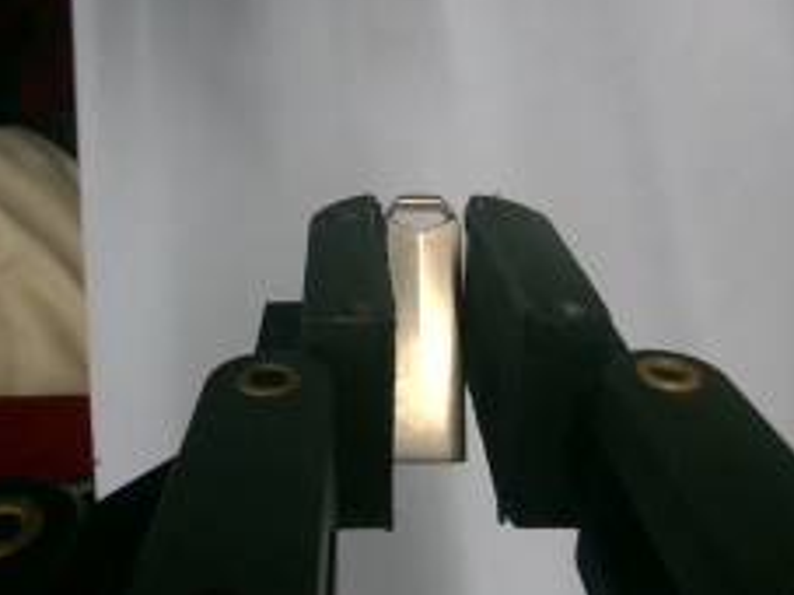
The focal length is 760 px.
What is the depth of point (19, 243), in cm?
30.9
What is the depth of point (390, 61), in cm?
26.2
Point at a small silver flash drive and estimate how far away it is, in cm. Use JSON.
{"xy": [428, 334], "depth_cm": 9.5}
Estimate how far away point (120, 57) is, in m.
0.28
